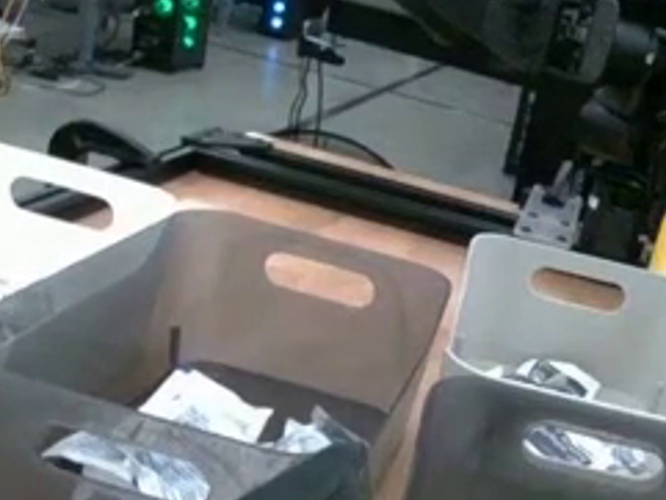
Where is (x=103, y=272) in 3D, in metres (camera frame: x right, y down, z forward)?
(-0.097, 0.011, 0.424)

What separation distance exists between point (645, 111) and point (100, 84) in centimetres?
371.5

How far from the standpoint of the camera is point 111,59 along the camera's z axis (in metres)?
4.458

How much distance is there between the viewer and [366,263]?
1.583ft

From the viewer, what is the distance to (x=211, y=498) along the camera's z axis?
0.309m

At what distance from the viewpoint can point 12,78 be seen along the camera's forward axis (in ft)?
13.046

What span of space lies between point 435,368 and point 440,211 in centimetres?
29.7

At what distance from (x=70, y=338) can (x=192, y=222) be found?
0.110 m

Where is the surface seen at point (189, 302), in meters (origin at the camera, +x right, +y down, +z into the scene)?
(-0.073, 0.029, 0.506)

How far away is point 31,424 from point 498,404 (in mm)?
167

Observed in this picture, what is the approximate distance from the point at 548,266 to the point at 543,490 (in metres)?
0.175

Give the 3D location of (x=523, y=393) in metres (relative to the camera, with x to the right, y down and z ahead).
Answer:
(0.076, 0.057, 0.347)

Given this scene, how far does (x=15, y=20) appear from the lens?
4.290m

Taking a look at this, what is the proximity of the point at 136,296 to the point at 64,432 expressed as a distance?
14.6cm

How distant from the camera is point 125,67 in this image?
440.5 cm

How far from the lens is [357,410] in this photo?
483mm

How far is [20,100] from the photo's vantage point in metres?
3.693

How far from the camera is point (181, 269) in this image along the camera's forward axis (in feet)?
1.631
